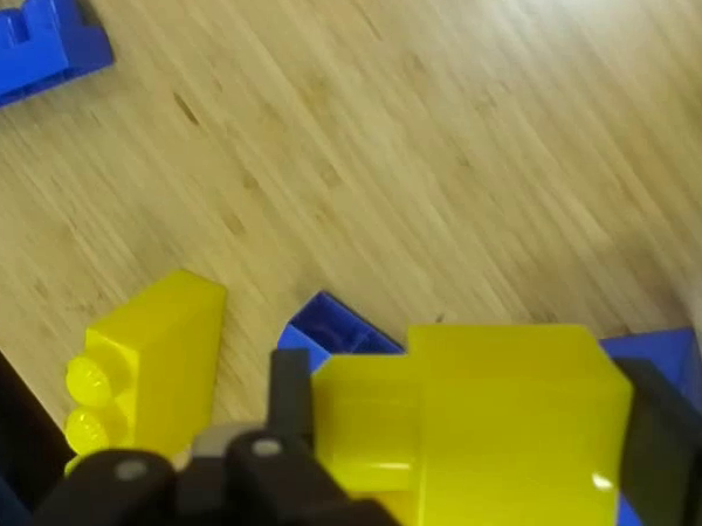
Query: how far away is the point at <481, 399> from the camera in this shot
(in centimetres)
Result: 15 cm
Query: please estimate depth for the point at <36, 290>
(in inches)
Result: 21 in
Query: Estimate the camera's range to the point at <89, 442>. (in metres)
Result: 0.41 m
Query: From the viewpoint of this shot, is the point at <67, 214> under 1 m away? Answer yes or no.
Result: yes
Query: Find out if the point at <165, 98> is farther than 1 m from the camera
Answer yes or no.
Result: no
